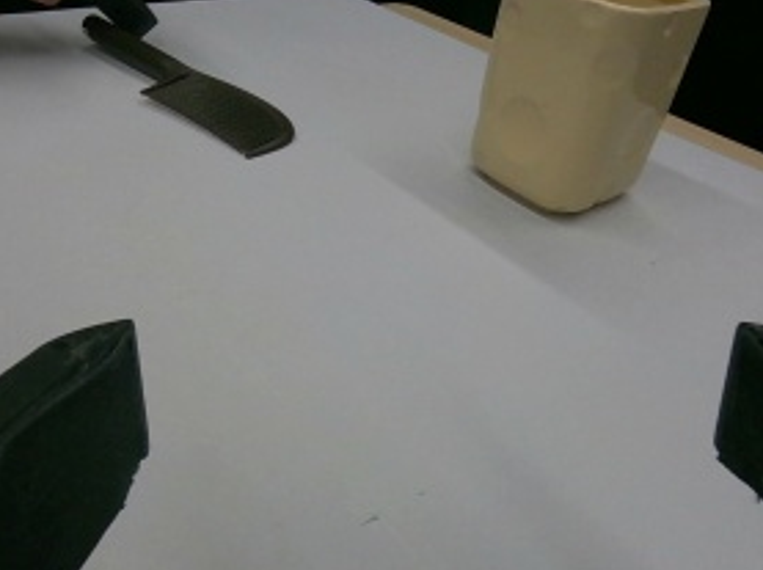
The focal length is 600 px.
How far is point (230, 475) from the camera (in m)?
0.188
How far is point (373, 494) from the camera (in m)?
0.188
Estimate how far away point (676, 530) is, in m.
0.189
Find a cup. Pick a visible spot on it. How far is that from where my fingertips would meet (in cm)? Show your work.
Where the fingertips would meet: at (425, 351), depth ~ 11.2 cm
Cup: at (596, 34), depth ~ 26.6 cm
Ahead = object depth - fingertip depth = 26.6 - 11.2 = 15.4 cm
Right of the fingertips ~ 8.9 cm
Down from the fingertips ~ -13.0 cm
Straight-line distance = sqrt(ahead**2 + right**2 + down**2) = sqrt(15.4**2 + 8.9**2 + (-13.0)**2) = 22.0 cm
